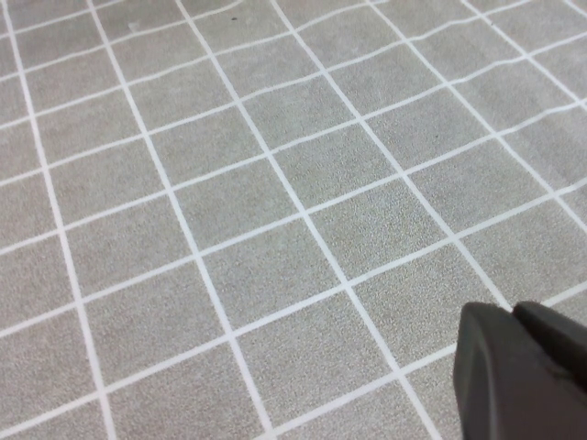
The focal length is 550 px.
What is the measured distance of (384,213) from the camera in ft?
0.766

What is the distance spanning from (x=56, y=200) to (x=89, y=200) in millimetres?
15

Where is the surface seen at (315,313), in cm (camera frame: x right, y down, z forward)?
(1.0, 3.0, 21.0)

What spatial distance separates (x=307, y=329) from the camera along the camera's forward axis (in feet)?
0.676

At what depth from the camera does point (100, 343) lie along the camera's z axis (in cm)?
20.9

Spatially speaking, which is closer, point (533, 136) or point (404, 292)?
point (404, 292)

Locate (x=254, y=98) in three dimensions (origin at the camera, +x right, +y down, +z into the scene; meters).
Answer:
(-0.018, -0.067, 0.279)

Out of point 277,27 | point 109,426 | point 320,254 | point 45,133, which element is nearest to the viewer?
point 109,426

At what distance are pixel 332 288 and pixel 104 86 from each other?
0.553 ft

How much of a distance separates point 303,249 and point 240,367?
54 mm

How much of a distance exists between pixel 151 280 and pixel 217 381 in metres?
0.052

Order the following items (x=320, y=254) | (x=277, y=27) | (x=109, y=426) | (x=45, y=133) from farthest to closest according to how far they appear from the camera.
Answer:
(x=277, y=27) → (x=45, y=133) → (x=320, y=254) → (x=109, y=426)

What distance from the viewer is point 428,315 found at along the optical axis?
206 millimetres

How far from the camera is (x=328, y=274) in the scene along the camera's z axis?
0.219 m

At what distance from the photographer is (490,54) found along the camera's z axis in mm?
286

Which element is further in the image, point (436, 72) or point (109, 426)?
point (436, 72)

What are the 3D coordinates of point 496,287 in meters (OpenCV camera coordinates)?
(0.077, 0.021, 0.210)

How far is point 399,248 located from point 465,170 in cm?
5.1

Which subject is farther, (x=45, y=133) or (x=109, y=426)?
(x=45, y=133)

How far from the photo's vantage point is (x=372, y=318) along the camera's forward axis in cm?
20.7

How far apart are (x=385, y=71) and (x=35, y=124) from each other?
178 mm

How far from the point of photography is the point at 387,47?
295 millimetres

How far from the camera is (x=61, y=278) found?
8.92 inches
